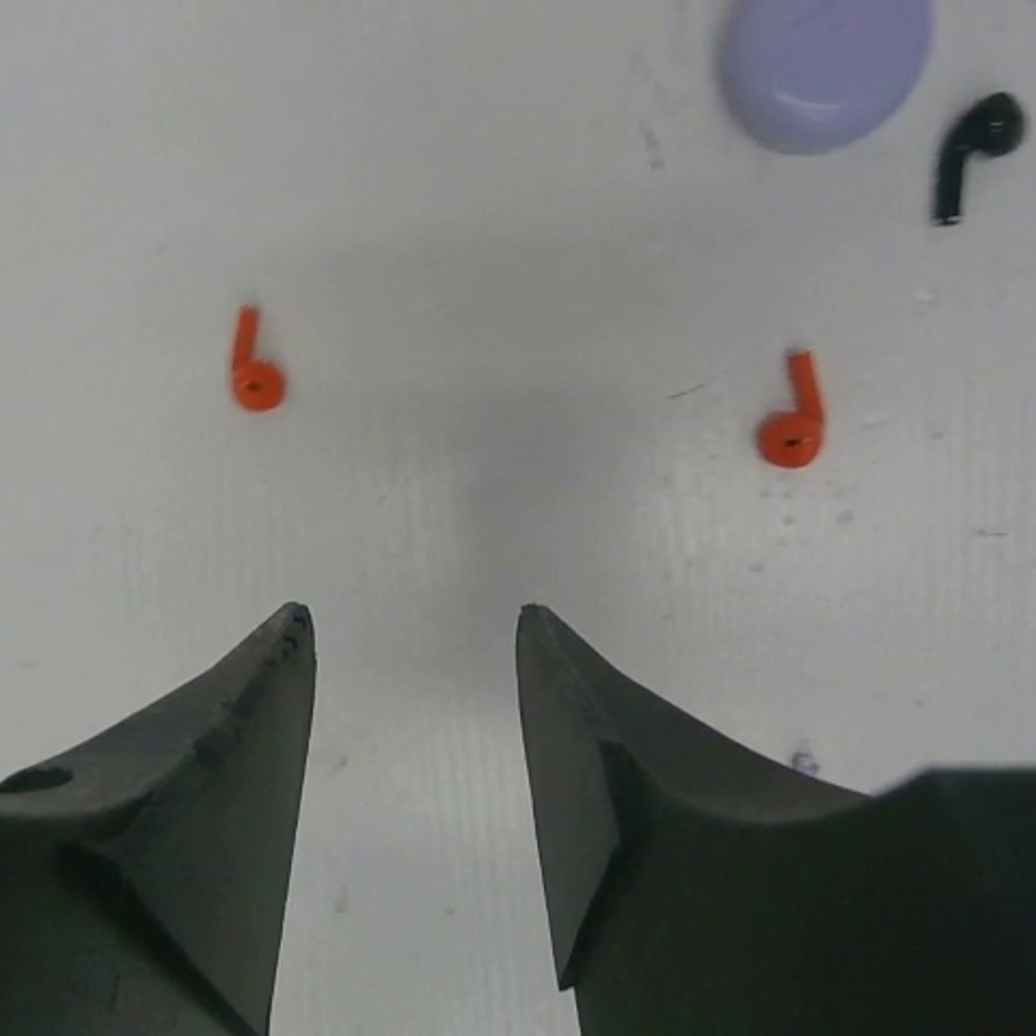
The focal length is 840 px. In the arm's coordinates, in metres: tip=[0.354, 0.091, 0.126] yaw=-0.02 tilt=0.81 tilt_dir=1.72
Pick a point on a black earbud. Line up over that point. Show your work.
Black earbud: at (989, 130)
Going straight down, the gripper lands at: (483, 553)
Gap right in the picture ≈ 0.133 m
Gap up in the picture ≈ 0.116 m
Picture right, in the arm's axes = (cos(yaw), sin(yaw)) = (cos(-0.02), sin(-0.02)) = (1.000, -0.020)
Picture up, in the arm's axes = (-sin(yaw), cos(yaw)) = (0.020, 1.000)
Move = gap right × picture right + gap up × picture up = 0.133 × (1.000, -0.020) + 0.116 × (0.020, 1.000) = (0.135, 0.113) m
New position = tip + move = (0.354, 0.091) + (0.135, 0.113) = (0.489, 0.204) m
Distance to move = √(0.135² + 0.113²) = 0.176 m
Lined up before the move (within 0.02 m)? 0.176 ≥ 0.02, so no
